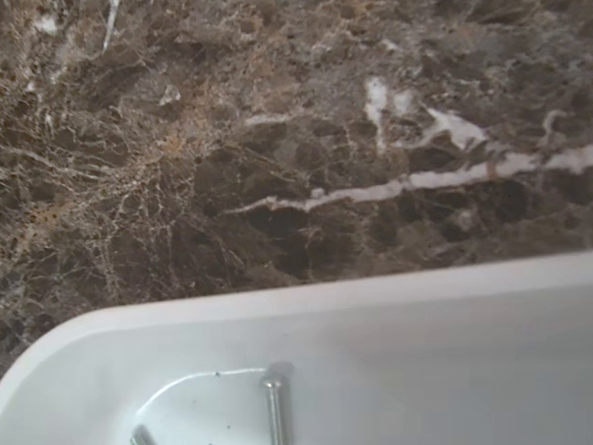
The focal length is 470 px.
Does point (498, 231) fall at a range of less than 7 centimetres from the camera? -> Nope
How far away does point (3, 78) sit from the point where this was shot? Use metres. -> ~0.218 metres
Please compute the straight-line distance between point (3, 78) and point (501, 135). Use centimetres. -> ~22.3 centimetres
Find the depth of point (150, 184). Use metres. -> ~0.193 metres
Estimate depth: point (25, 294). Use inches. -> ~7.4 inches
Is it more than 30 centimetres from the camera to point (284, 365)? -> Nope
